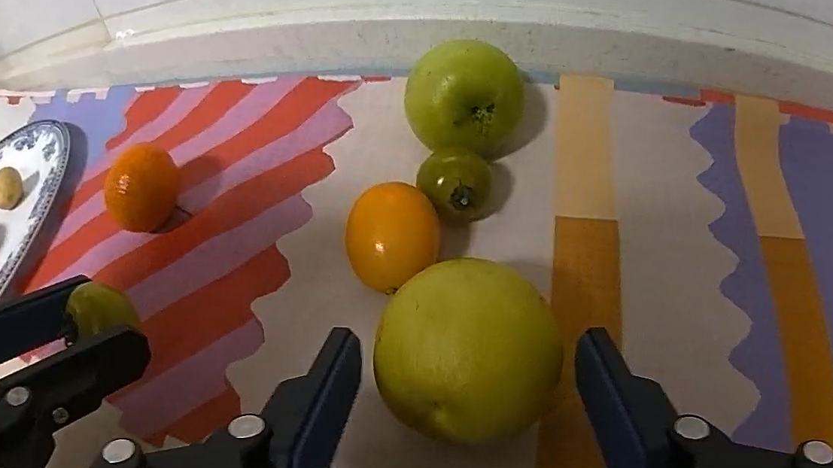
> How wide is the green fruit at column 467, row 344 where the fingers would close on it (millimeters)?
The green fruit at column 467, row 344: about 46 millimeters.
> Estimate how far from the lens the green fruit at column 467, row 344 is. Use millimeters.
100 millimeters or so.
